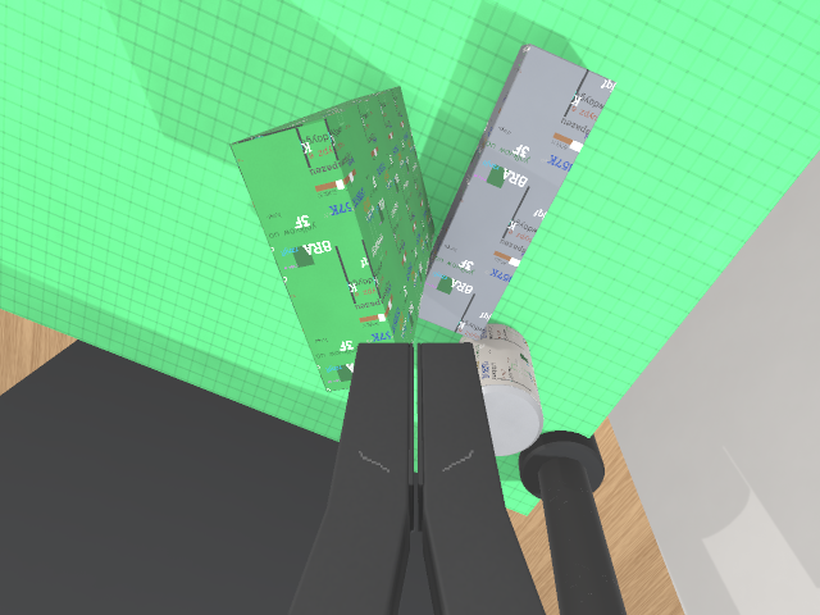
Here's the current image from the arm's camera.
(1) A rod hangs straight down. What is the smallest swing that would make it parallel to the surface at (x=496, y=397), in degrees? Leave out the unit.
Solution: 88
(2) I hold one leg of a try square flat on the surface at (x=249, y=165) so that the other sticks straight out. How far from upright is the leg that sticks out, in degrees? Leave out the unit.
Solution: 0
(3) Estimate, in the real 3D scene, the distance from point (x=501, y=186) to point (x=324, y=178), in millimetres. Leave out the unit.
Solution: 198
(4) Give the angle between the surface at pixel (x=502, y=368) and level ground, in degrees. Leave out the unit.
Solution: 90
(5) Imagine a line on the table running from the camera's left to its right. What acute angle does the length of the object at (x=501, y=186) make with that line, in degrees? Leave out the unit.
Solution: 69
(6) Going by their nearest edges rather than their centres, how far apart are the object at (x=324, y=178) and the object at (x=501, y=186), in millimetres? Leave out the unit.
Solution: 5
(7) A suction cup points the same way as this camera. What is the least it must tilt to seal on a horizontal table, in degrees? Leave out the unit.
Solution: 27
